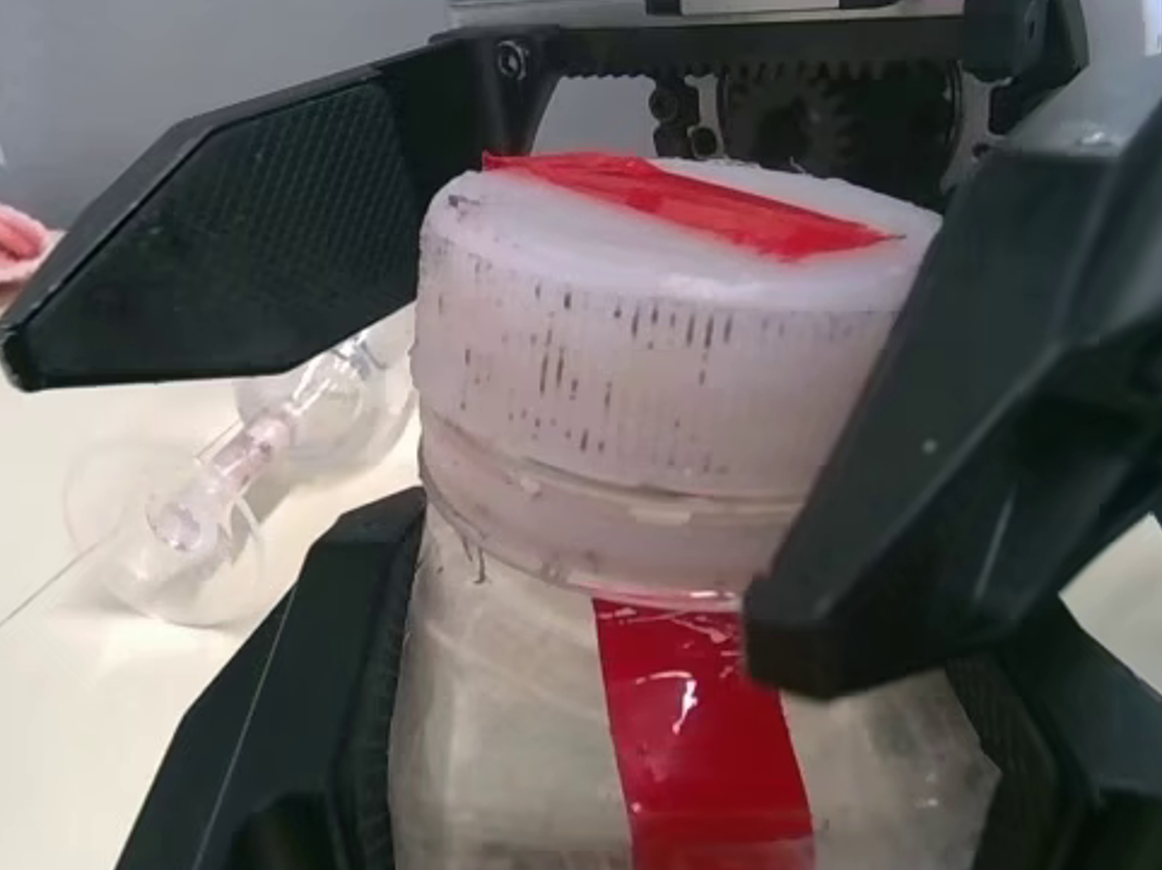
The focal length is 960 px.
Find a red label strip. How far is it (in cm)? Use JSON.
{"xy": [717, 801], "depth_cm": 5.8}
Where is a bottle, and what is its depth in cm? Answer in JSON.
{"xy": [637, 825], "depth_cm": 5.8}
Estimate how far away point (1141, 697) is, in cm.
6.5
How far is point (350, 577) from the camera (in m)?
0.071
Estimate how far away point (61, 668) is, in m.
0.284
